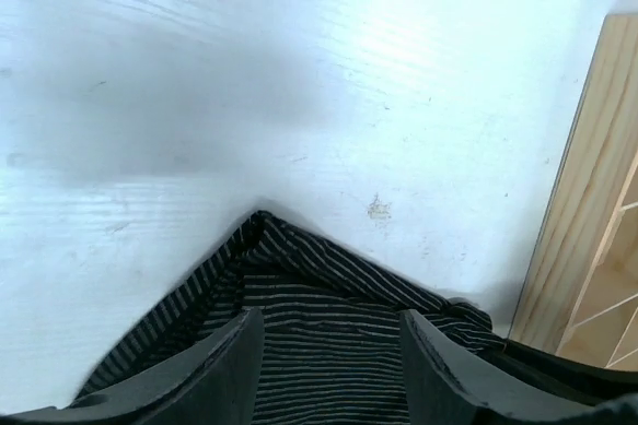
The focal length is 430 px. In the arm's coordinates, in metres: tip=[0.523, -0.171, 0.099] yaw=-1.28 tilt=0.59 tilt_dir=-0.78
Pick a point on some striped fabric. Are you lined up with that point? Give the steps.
Striped fabric: pixel (332, 399)
Going straight down, the gripper lands at: (254, 217)
Gap right in the image: about 0.037 m
Gap up in the image: about -0.159 m
Image right, in the arm's axes = (cos(yaw), sin(yaw)) = (cos(-1.28), sin(-1.28)) = (0.287, -0.958)
Image up, in the arm's axes = (-sin(yaw), cos(yaw)) = (0.958, 0.287)
Move = gap right * image right + gap up * image up = 0.037 * (0.287, -0.958) + (-0.159) * (0.958, 0.287) = (-0.142, -0.081) m
Goal = tip + move = (0.523, -0.171) + (-0.142, -0.081) = (0.381, -0.252) m
Distance to move = sqrt((-0.142)^2 + (-0.081)^2) = 0.163 m
Lined up (within 0.02 m)? 0.163 >= 0.02, so no
